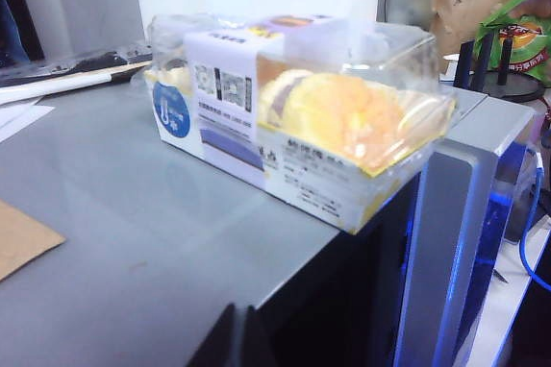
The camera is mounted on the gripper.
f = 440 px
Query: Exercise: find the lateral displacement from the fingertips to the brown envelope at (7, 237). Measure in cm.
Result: Left 9.4 centimeters.
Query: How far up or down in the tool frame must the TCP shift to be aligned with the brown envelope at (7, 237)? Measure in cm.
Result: Down 3.3 centimeters.
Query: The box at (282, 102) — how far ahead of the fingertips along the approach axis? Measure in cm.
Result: 8.8 centimeters.
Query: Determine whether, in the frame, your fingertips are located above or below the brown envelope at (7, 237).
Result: Below.
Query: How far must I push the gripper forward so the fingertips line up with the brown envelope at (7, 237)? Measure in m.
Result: 0.059 meters.
